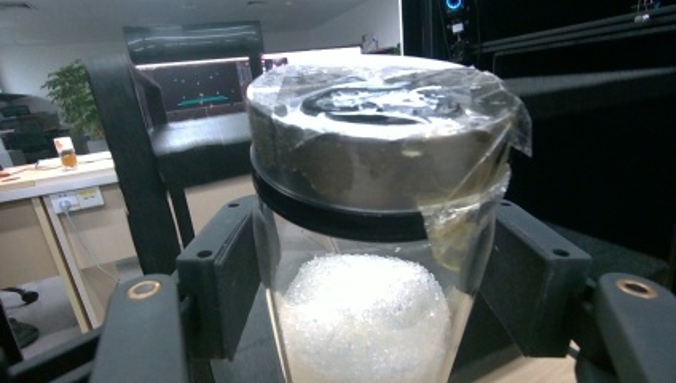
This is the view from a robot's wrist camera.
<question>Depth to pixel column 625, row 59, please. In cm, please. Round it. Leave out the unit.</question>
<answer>90</answer>
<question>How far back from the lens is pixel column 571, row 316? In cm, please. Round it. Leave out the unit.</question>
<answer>7</answer>
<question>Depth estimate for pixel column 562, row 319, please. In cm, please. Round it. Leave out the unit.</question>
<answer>7</answer>
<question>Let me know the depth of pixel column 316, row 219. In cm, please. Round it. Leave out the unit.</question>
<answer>6</answer>
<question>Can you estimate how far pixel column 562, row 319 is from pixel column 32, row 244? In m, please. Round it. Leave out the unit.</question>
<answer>1.70</answer>
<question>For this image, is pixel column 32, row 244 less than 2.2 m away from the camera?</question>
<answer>yes</answer>
